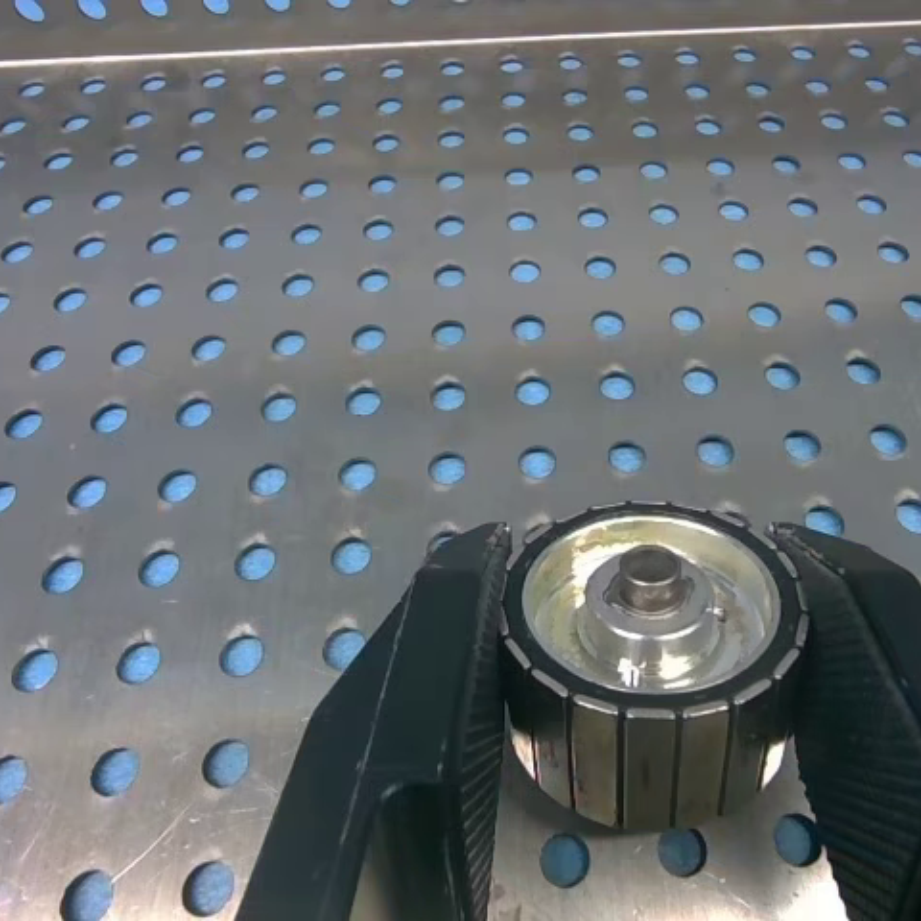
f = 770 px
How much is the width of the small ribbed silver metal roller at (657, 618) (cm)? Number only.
3.0
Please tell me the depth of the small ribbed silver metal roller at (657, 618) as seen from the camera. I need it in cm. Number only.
8.0
